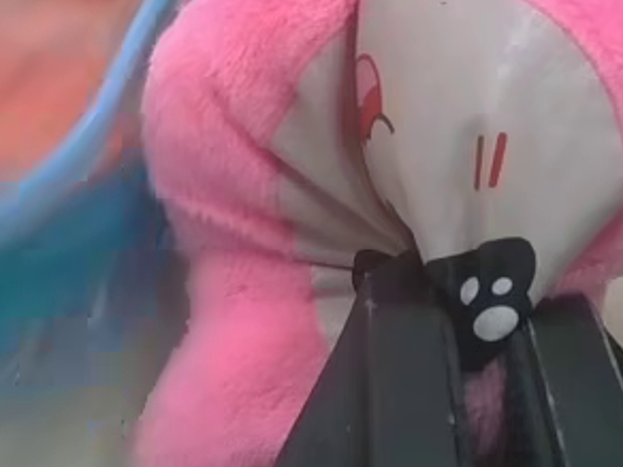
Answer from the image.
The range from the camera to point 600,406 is 0.064 m.
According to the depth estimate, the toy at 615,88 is 0.073 m from the camera.
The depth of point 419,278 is 0.077 m.
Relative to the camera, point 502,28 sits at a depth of 0.077 m.
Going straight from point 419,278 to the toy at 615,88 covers 0.024 m.
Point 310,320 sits 0.097 m from the camera.
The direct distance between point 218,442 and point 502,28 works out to 0.052 m.
